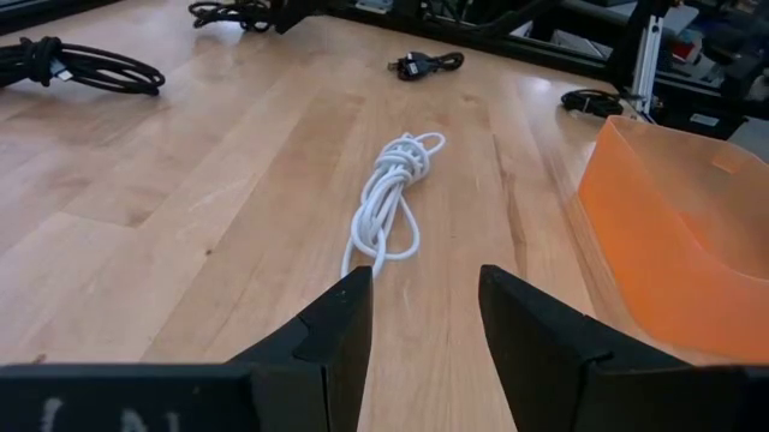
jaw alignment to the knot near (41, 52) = 0.268 meters left / 0.075 meters up.
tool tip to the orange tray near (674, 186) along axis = 0.234 meters.
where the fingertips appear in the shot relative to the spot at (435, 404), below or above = Above.
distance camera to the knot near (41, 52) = 0.286 meters.
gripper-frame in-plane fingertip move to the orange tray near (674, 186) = 0.242 meters right / 0.033 meters down.
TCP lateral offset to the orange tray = 0.242 meters right.
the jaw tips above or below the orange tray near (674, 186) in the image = Below.
